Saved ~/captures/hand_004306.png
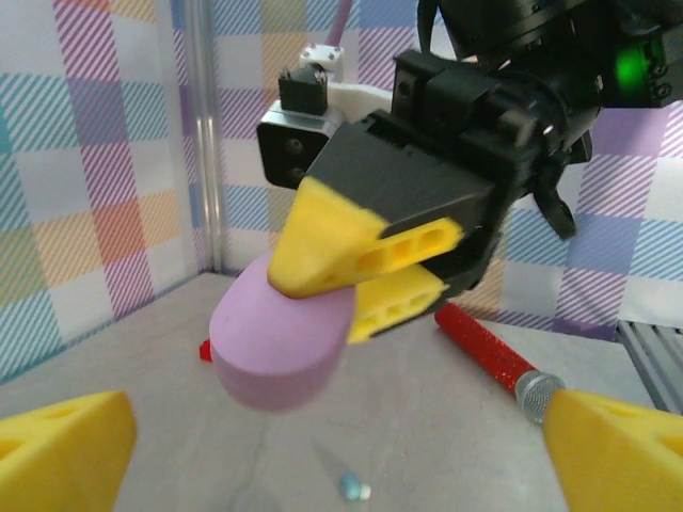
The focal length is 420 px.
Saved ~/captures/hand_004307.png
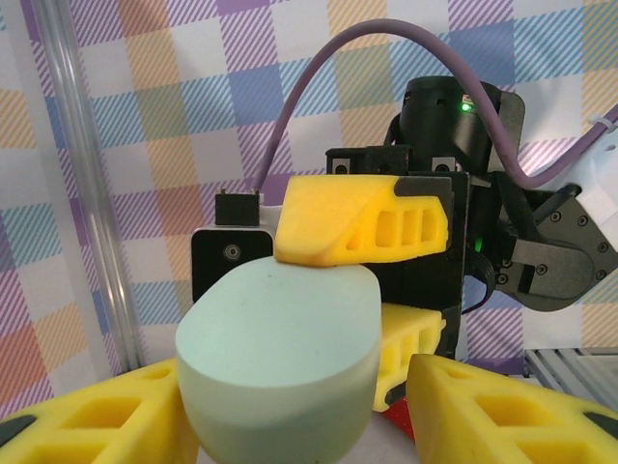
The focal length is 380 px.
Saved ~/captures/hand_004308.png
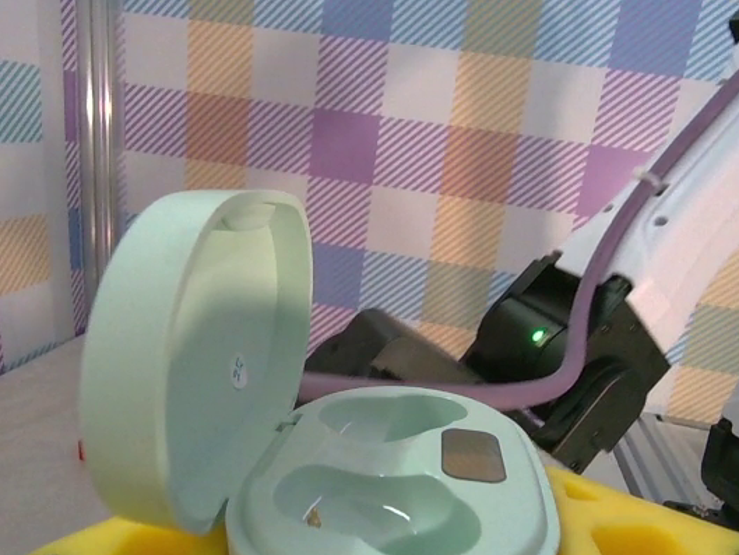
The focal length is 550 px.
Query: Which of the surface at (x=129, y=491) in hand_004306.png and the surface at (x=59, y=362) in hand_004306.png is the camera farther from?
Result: The surface at (x=59, y=362) in hand_004306.png.
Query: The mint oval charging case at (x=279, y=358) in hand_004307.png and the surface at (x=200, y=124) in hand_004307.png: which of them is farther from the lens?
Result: The surface at (x=200, y=124) in hand_004307.png.
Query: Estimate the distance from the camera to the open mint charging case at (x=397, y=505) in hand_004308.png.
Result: Roughly 6.9 centimetres.
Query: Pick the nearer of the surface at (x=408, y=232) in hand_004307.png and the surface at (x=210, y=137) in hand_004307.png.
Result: The surface at (x=408, y=232) in hand_004307.png.
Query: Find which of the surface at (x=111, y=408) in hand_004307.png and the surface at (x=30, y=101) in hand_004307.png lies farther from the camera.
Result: The surface at (x=30, y=101) in hand_004307.png.
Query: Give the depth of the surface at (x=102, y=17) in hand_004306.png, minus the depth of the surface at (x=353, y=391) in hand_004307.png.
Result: 51.5 centimetres.
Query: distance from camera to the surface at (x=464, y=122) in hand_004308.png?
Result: Roughly 69.0 centimetres.
